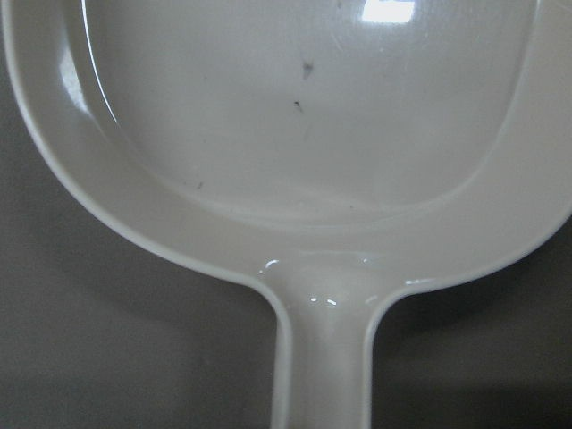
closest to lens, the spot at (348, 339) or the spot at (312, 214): The spot at (348, 339).
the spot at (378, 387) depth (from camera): 20.1 centimetres.
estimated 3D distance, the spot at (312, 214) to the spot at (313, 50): 7.4 centimetres.
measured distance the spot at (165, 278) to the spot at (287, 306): 6.5 centimetres.
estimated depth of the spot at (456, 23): 19.7 centimetres.
